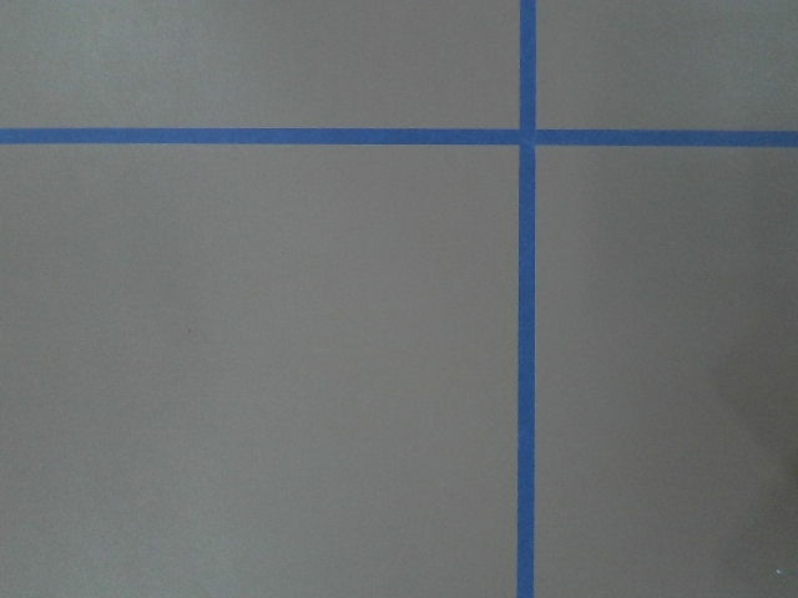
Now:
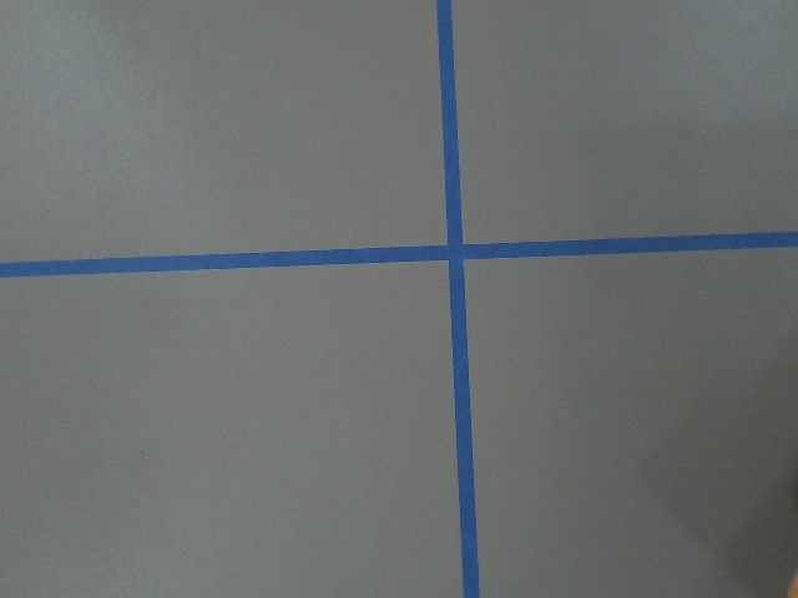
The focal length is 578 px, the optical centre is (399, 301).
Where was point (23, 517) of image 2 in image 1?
[65, 392]
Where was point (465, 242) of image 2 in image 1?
[538, 127]
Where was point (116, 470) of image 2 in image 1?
[163, 348]
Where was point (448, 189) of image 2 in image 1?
[522, 70]
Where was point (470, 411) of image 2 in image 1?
[534, 304]
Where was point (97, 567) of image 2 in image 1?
[142, 445]
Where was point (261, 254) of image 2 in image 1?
[320, 130]
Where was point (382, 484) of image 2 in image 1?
[438, 373]
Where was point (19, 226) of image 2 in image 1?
[66, 90]
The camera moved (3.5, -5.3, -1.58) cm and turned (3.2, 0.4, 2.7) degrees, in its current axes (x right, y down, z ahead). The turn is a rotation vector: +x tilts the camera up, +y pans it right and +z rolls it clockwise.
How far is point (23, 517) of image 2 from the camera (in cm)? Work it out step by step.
Same point in image 1: (65, 392)
Lens distortion: small
Corrected for the turn = (65, 392) rotated by (-3.2, -0.4, -2.7) degrees = (61, 442)
Disparity in y = 442 - 517 = -75 px
Pixels from centre = 442 - 301 = 141 px
Depth = (focal length * move down - pixels from centre * move ahead) / disparity = (578 * (-5.3) - 141 * (-1.58)) / (-75) = (-3063.4 - (-222.78)) / (-75) = -2840.62 / (-75) = 37.9 cm
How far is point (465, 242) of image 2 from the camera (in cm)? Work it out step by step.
Same point in image 1: (538, 127)
Lens distortion: small
Corrected for the turn = (538, 127) rotated by (-3.2, -0.4, -2.7) degrees = (524, 156)
Disparity in y = 156 - 242 = -86 px
Pixels from centre = 156 - 301 = -145 px
Depth = (focal length * move down - pixels from centre * move ahead) / disparity = (578 * (-5.3) - (-145) * (-1.58)) / (-86) = (-3063.4 - 229.1) / (-86) = -3292.5 / (-86) = 38.3 cm
